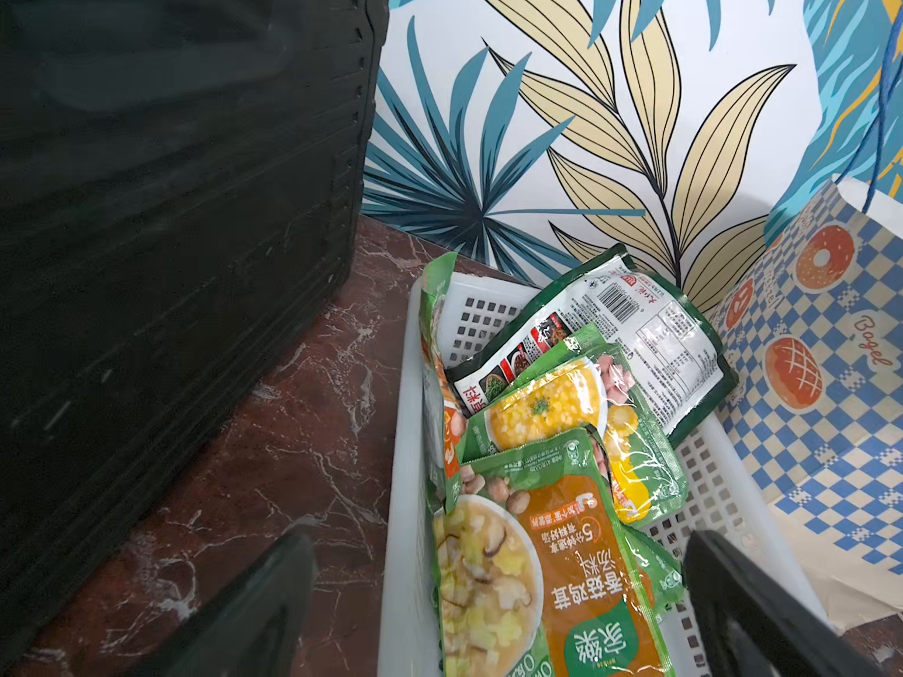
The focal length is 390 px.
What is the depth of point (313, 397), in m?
0.334
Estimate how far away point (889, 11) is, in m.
0.395
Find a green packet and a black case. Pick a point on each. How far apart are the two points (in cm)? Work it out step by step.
Green packet: at (547, 607), depth ~ 23.5 cm
Black case: at (149, 203), depth ~ 15.4 cm
Gap in the image plane ~ 26.2 cm
Depth gap = 23.5 - 15.4 = 8.1 cm
Distance = sqrt(gap in the image plane**2 + depth gap**2) = sqrt(26.2**2 + 8.1**2) = 27.4 cm
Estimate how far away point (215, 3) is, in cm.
18.2
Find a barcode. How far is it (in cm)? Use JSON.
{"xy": [621, 305], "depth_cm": 34.0}
